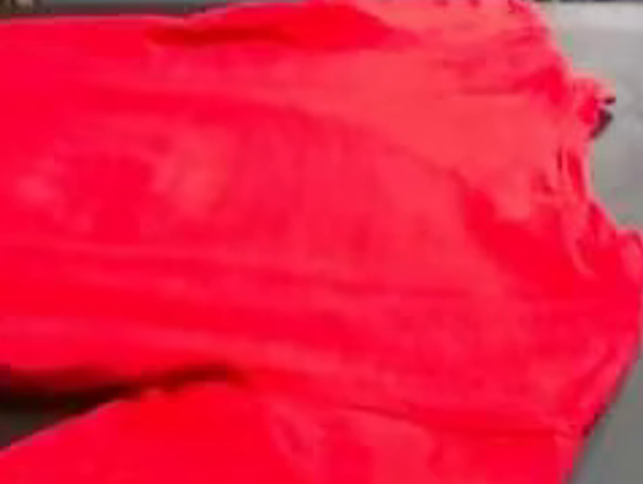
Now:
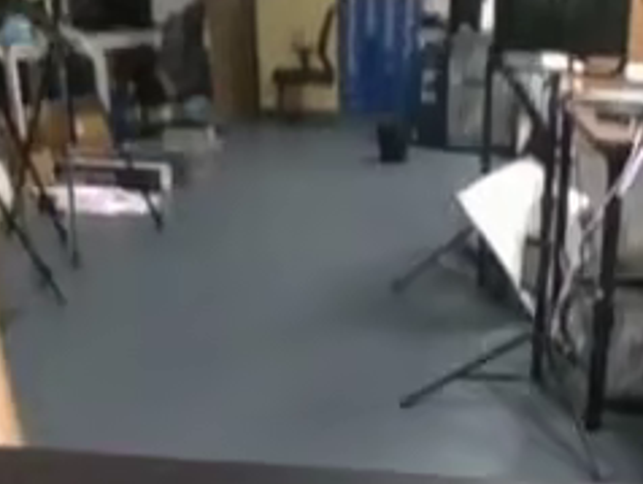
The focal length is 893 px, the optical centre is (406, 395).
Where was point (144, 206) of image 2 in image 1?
out of view
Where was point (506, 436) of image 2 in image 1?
hidden
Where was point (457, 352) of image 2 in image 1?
hidden
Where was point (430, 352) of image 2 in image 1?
hidden
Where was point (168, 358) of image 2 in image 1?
hidden
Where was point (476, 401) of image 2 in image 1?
hidden
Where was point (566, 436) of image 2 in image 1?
hidden
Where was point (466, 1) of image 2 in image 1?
out of view
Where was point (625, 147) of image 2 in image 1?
out of view
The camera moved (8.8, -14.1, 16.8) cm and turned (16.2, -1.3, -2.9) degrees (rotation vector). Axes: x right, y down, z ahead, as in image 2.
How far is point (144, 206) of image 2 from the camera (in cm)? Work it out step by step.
Match in image 1: out of view, so can't triangulate
Depth ≈ 450.7 cm
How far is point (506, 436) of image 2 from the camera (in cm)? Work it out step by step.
Match in image 1: hidden, so can't triangulate
Depth ≈ 225.7 cm
